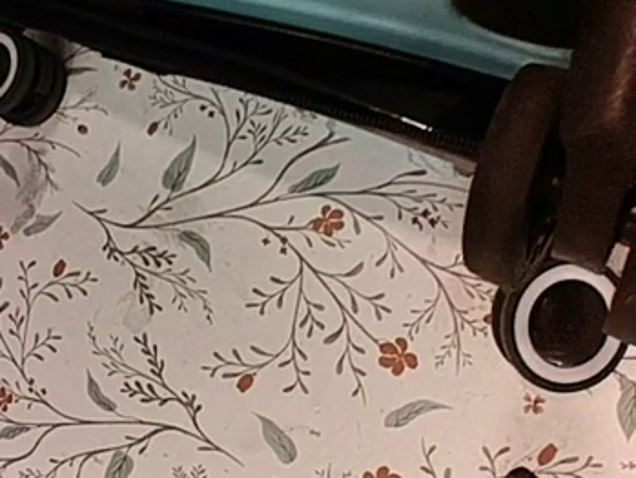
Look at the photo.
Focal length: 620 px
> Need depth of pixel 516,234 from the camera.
12 centimeters.
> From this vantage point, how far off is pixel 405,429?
That's 29 centimeters.
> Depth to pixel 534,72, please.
12 centimeters or so.
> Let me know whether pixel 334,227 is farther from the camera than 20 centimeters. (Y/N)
Y
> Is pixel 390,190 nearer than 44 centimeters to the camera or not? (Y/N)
Y
